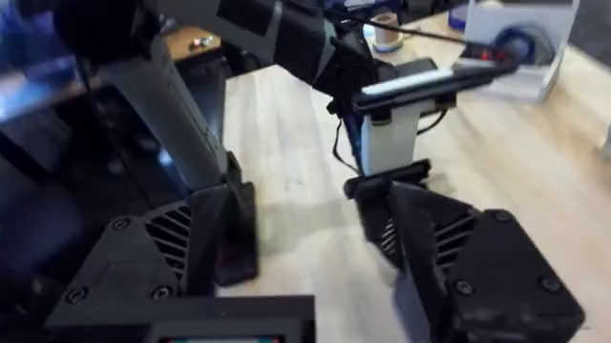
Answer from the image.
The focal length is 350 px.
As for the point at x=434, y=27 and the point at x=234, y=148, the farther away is the point at x=434, y=27.
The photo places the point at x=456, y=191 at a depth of 54.7 centimetres.
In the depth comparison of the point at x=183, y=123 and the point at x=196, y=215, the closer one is the point at x=196, y=215.
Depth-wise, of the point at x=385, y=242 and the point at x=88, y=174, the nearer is the point at x=385, y=242.
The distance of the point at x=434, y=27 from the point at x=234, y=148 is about 60.7 centimetres.
